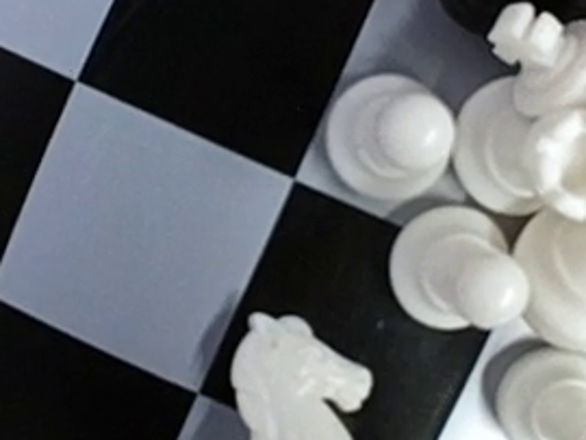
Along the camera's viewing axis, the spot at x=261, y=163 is 96 mm out.
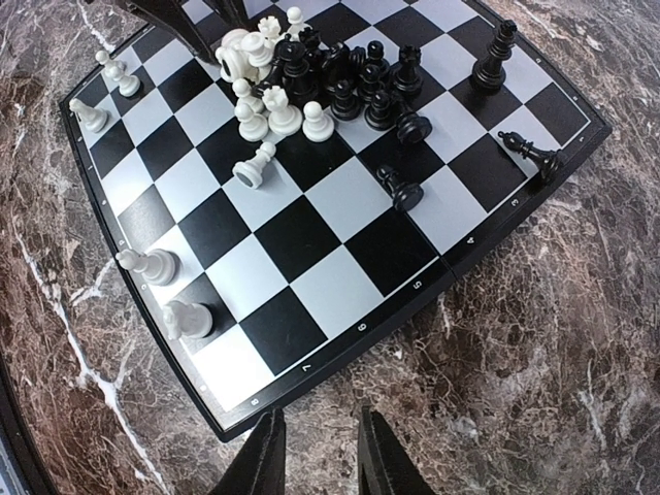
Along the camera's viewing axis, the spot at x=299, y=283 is 165 mm out.
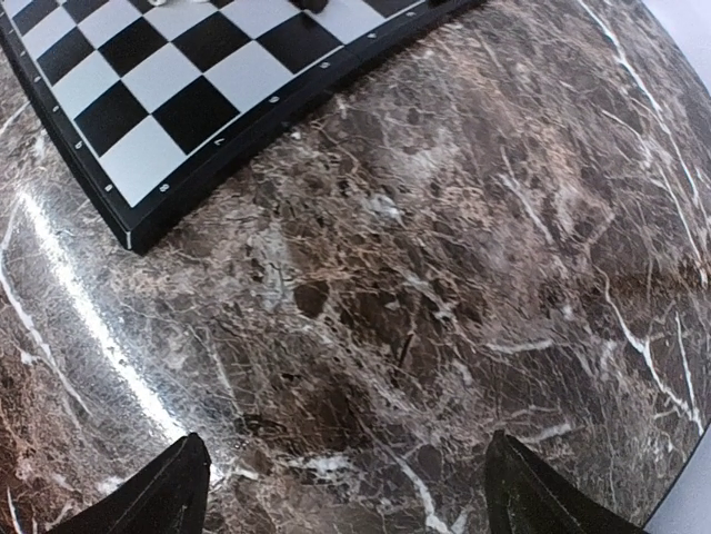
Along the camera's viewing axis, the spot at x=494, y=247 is 185 mm out.
